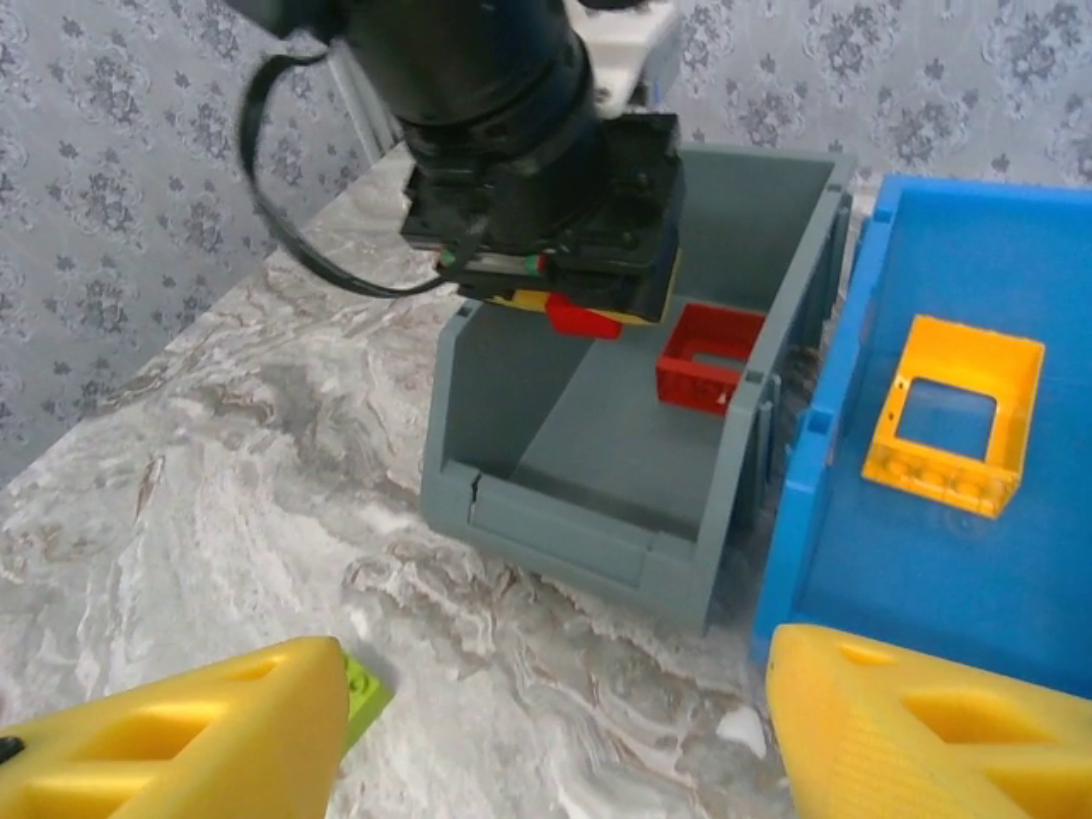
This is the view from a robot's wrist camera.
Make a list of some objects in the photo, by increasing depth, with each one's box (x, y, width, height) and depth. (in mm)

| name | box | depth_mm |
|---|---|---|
| blue plastic bin | [752, 177, 340, 521] | 300 |
| green toy brick | [343, 653, 49, 99] | 311 |
| yellow toy window frame | [862, 316, 184, 203] | 357 |
| gray plastic bin | [421, 147, 432, 483] | 403 |

